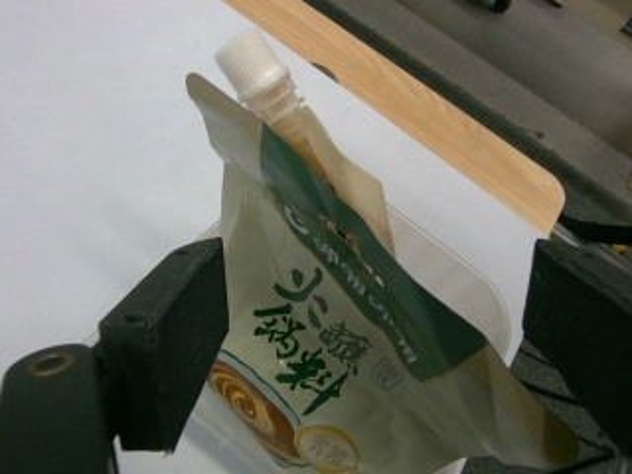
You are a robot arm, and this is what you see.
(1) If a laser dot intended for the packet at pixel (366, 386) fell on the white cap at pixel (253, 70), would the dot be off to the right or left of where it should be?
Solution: Left.
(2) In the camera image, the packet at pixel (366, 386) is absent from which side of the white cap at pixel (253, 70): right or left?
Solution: Left.
